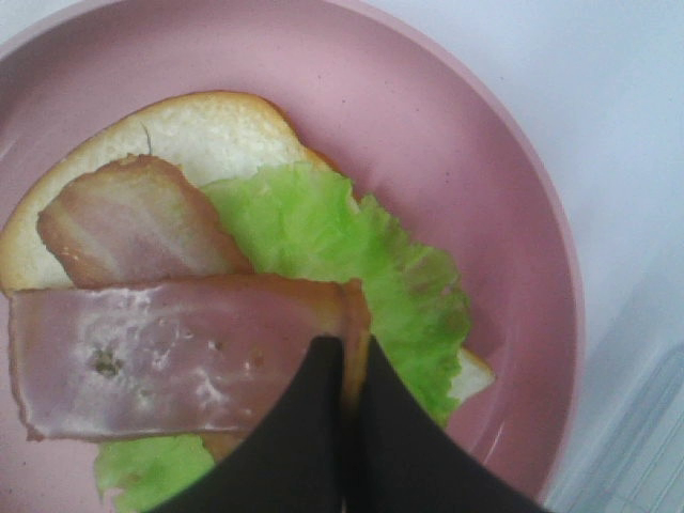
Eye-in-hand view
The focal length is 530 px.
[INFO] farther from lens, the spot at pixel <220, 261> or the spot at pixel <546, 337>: the spot at pixel <546, 337>
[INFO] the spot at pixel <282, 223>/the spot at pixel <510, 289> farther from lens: the spot at pixel <510, 289>
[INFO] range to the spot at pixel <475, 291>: 19 centimetres
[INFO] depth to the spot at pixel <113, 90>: 16 centimetres
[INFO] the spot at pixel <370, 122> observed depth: 18 centimetres
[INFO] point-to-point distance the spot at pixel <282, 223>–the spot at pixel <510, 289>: 8 centimetres
